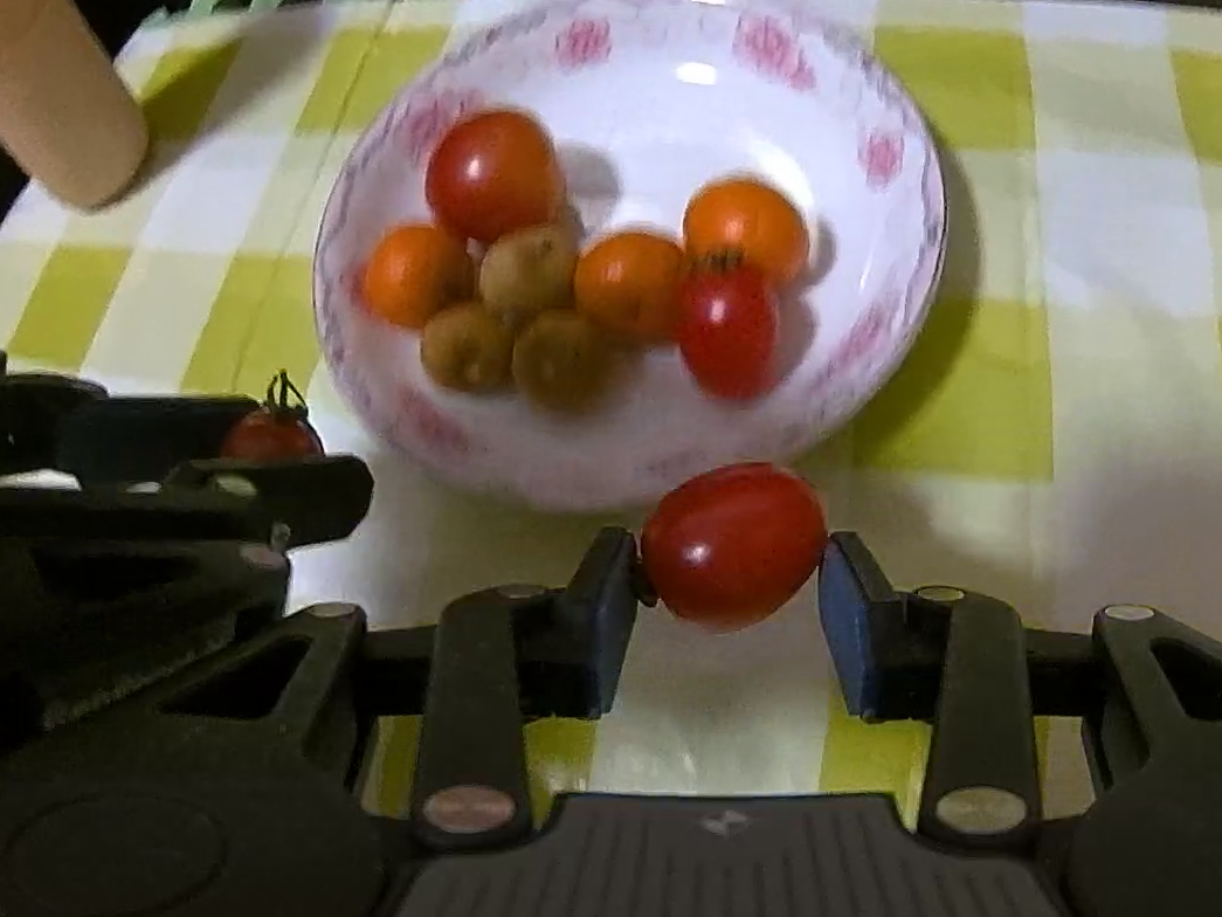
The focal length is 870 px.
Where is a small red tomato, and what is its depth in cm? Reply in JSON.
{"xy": [725, 331], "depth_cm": 21.4}
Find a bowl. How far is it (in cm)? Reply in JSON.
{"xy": [660, 94], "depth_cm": 28.4}
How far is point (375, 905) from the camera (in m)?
0.045
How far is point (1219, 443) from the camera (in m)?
0.215
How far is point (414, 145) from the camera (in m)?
0.268
